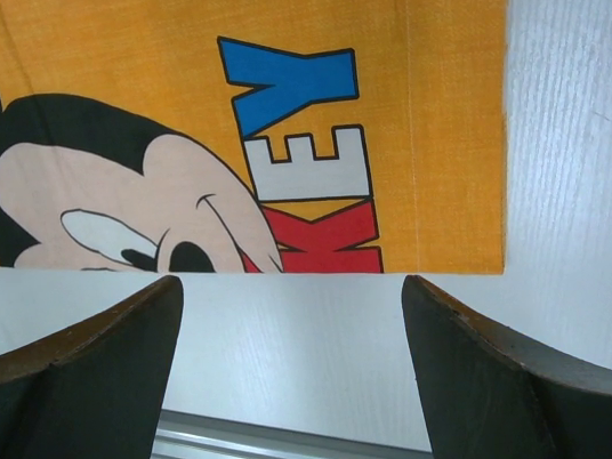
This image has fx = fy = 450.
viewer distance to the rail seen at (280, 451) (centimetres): 40.2
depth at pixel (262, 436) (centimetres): 40.6
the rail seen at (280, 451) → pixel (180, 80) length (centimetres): 32.4
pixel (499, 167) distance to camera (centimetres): 23.2
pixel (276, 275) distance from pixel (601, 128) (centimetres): 20.4
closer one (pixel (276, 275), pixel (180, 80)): pixel (180, 80)
